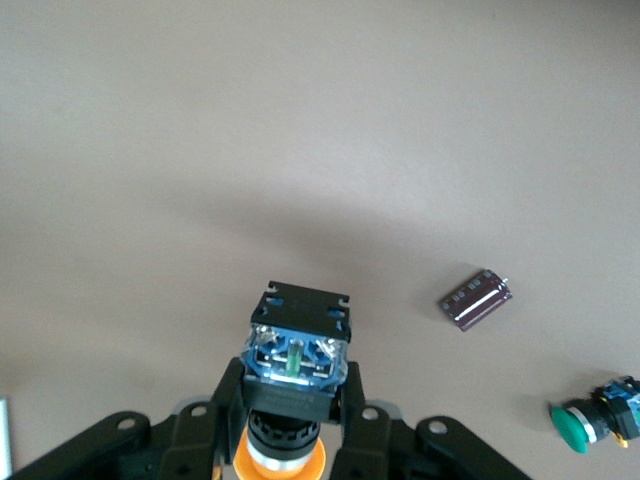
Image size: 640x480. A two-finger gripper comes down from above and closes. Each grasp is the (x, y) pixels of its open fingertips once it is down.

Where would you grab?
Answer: [[454, 274], [491, 320]]

